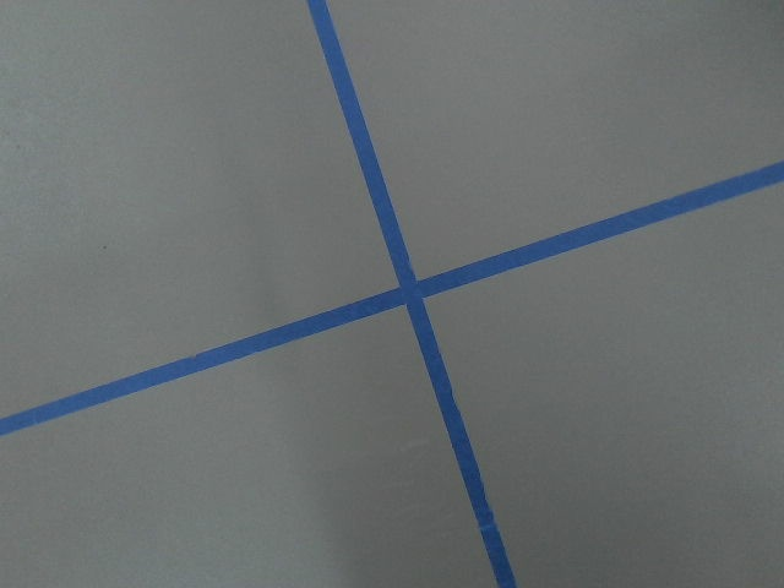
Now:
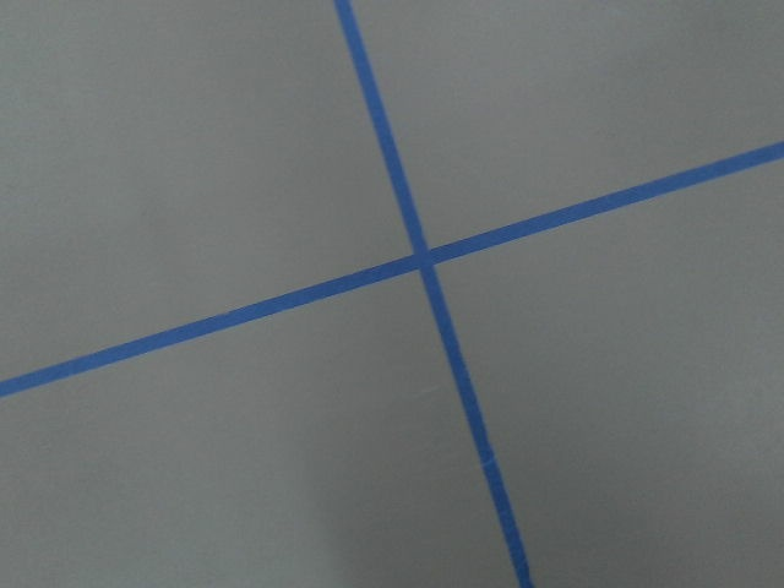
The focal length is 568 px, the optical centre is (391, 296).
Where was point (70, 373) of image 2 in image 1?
[33, 420]
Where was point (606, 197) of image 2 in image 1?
[624, 218]
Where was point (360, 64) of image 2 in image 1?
[335, 73]
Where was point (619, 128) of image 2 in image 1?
[638, 135]
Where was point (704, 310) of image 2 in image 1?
[746, 349]
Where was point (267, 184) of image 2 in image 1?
[235, 212]
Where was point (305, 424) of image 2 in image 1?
[282, 479]
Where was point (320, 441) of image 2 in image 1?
[298, 498]
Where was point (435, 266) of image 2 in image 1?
[423, 300]
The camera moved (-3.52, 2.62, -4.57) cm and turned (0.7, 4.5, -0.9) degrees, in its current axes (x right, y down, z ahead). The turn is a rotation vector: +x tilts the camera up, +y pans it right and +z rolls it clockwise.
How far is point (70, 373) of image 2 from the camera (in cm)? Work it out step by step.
Match in image 1: (33, 420)
Lens distortion: small
With the camera's turn undone = (33, 420) rotated by (-0.7, -4.5, 0.9) degrees = (-36, 428)
Shift in x = -36 - 70 = -106 px
Pixels from centre = -36 - 391 = -427 px
Depth = (focal length * move right - pixels from centre * move ahead) / shift = (568 * (-3.52) - (-427) * (-4.57)) / (-106) = (-1999.36 - 1951.39) / (-106) = -3950.75 / (-106) = 37.3 cm
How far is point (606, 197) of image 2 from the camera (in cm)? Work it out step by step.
Match in image 1: (624, 218)
Lens distortion: small
With the camera's turn undone = (624, 218) rotated by (-0.7, -4.5, 0.9) degrees = (574, 230)
Shift in y = 230 - 197 = 33 px
Pixels from centre = 230 - 296 = -66 px
Depth = (focal length * move down - pixels from centre * move ahead) / shift = (568 * 2.62 - (-66) * (-4.57)) / 33 = (1488.16 - 301.62) / 33 = 1186.54 / 33 = 36.0 cm
